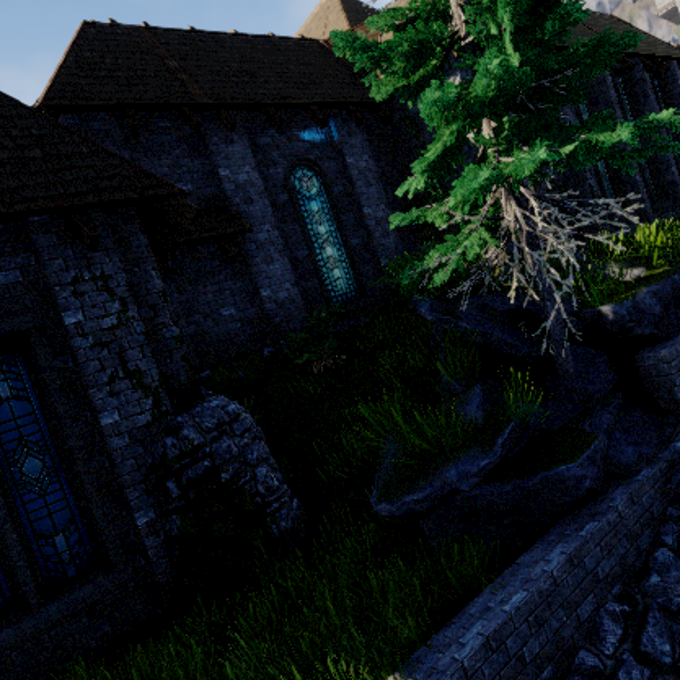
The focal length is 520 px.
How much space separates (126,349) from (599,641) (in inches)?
277

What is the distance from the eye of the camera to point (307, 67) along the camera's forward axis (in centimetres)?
1521

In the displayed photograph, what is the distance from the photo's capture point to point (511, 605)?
5.17m

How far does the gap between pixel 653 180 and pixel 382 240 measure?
11.2 metres

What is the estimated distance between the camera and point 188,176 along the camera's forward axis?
1213cm

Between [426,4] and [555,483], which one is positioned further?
[426,4]

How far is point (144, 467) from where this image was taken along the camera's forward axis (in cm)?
760

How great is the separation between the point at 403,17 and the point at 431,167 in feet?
7.81

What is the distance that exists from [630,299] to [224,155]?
9.32 meters

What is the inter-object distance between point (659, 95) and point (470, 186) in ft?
63.8

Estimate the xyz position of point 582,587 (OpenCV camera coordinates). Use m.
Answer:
(2.72, 2.77, 5.73)

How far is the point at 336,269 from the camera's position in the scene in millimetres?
14023

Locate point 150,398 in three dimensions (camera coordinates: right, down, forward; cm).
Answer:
(-278, 86, 780)

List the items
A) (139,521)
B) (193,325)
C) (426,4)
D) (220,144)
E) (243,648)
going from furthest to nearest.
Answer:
(220,144) → (193,325) → (426,4) → (139,521) → (243,648)

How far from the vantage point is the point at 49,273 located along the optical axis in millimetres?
7370

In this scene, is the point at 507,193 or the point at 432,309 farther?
the point at 432,309

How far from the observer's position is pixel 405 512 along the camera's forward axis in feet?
20.3

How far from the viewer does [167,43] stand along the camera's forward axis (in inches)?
536

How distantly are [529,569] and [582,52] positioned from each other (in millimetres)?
7210

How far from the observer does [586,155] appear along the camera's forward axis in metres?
6.32

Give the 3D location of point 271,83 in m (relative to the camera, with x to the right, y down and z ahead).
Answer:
(-1.78, -6.73, 13.80)

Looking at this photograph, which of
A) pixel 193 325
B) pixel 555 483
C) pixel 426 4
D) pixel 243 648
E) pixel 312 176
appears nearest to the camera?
pixel 243 648

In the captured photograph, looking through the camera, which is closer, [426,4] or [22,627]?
[22,627]
